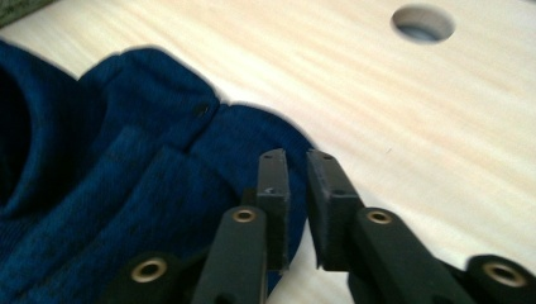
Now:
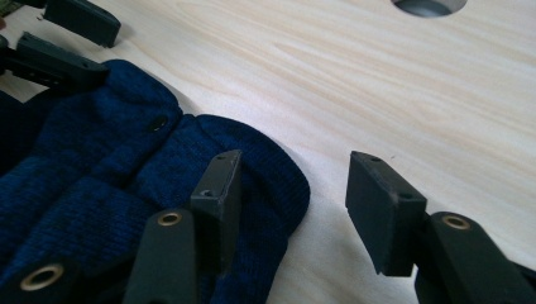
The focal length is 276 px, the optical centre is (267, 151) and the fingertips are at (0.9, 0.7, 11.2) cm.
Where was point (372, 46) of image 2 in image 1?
[376, 61]
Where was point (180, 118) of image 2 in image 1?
[218, 106]
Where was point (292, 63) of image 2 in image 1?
[310, 70]
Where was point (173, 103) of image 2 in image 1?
[212, 94]
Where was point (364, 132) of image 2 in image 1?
[368, 129]
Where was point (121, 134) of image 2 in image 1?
[174, 115]
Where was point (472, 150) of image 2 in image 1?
[448, 150]
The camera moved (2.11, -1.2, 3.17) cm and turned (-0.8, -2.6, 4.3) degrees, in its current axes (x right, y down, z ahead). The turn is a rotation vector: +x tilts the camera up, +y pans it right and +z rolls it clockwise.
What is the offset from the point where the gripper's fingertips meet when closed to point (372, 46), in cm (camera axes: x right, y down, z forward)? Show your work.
Same point in image 1: (376, 61)
Lens distortion: small
Without the rotation = (376, 61) rotated by (0.8, 2.6, -4.3) degrees = (384, 46)
Parallax in x = 384 − 372 = 12 px
Pixels from centre = 384 − 267 = 117 px
Depth = (focal length × move right − pixels from centre × move ahead) ÷ parallax = (276 × 2.11 − 117 × 3.17) ÷ 12 = (582.36 − 370.89) ÷ 12 = 211.47 ÷ 12 = 17.6 cm
Right of the camera = (x − centre x) × depth ÷ focal length = (372 − 267) × 17.6 ÷ 276 = 6.7 cm
Down from the camera = (y − centre y) × depth ÷ focal length = (46 − 151) × 17.6 ÷ 276 = -6.7 cm
Offset = (right, down, depth) − fingertips = (6.7, -6.7, 17.6) − (0.9, 0.7, 11.2) = (5.8, -7.4, 6.4) cm
Between the fingers? no
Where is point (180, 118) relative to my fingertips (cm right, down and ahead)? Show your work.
Same point in image 1: (218, 106)
Lens distortion: small
Without the rotation = (218, 106) rotated by (0.8, 2.6, -4.3) degrees = (227, 106)
Parallax in x = 227 − 180 = 47 px
Pixels from centre = 227 − 267 = -40 px
Depth = (focal length × move right − pixels from centre × move ahead) ÷ parallax = (276 × 2.11 − (-40) × 3.17) ÷ 47 = (582.36 − (-126.8)) ÷ 47 = 709.16 ÷ 47 = 15.1 cm
Right of the camera = (x − centre x) × depth ÷ focal length = (180 − 267) × 15.1 ÷ 276 = -4.8 cm
Down from the camera = (y − centre y) × depth ÷ focal length = (118 − 151) × 15.1 ÷ 276 = -1.8 cm
Offset = (right, down, depth) − fingertips = (-4.8, -1.8, 15.1) − (0.9, 0.7, 11.2) = (-5.7, -2.5, 3.9) cm
Between the fingers? no
